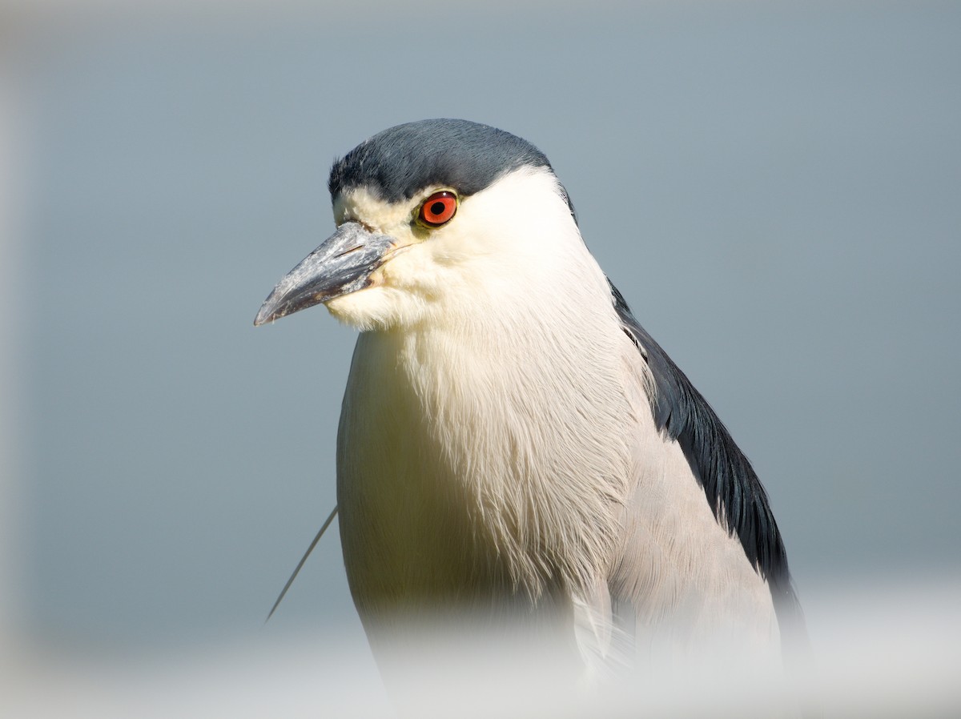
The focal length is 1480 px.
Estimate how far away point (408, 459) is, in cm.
51.7
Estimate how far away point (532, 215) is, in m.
0.51
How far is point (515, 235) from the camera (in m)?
0.51
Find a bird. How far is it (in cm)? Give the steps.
Pixel: (524, 419)
Endpoints: (343, 158), (685, 650)
Size in the image = √((685 − 343)² + (650 − 158)²) = 599 px
True size ≈ 21.0 cm
Distance = focal length × true size ÷ size in the image = 1480 × 21.0 ÷ 599 = 51.9 cm
